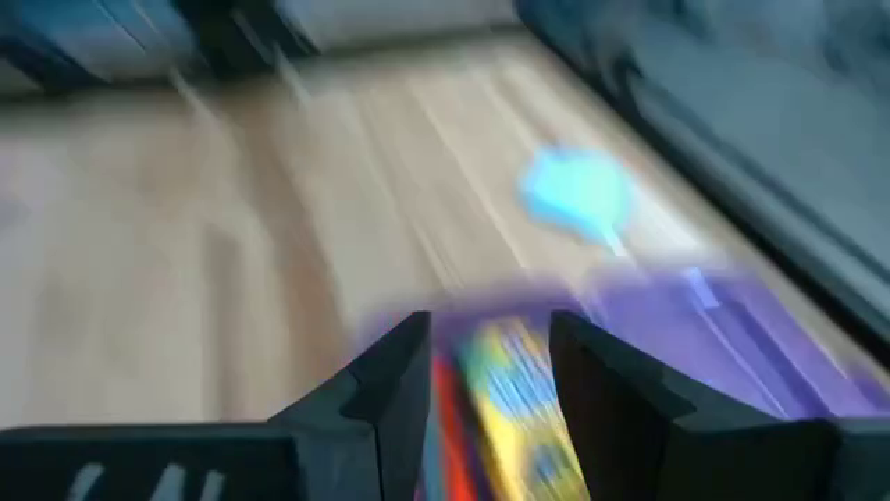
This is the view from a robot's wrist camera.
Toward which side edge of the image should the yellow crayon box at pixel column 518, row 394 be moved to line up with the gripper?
left
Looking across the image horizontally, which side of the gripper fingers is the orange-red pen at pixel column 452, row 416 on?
left
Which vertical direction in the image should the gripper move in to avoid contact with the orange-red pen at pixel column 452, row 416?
up
